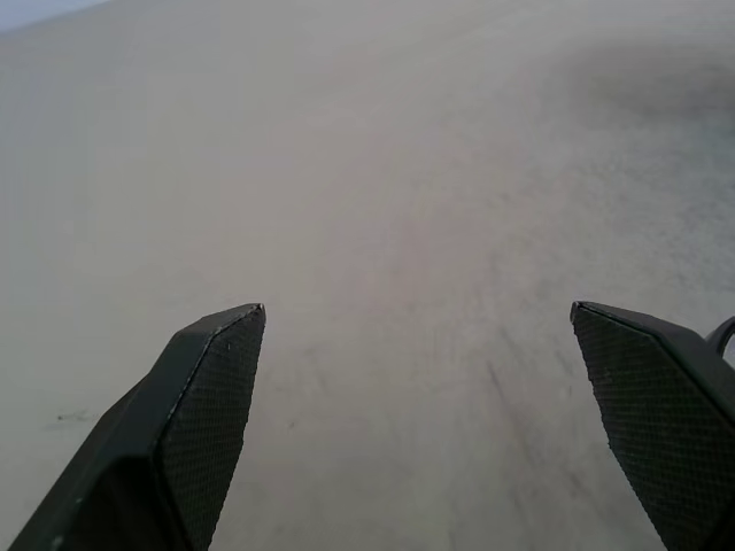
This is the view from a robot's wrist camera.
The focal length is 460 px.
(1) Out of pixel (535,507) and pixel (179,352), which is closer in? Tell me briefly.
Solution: Measured from the camera, the closer of pixel (535,507) and pixel (179,352) is pixel (179,352).
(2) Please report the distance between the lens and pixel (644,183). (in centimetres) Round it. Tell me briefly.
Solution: Measured from the camera, pixel (644,183) is 19cm away.
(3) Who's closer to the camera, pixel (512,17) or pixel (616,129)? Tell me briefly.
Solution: From the camera's viewpoint, the closer of pixel (512,17) and pixel (616,129) is pixel (616,129).
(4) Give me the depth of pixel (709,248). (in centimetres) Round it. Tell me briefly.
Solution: Measured from the camera, pixel (709,248) is 16cm away.
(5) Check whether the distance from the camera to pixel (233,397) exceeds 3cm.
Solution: Yes.
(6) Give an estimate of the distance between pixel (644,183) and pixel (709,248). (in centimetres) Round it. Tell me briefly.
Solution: A straight line from pixel (644,183) to pixel (709,248) would be 4cm long.
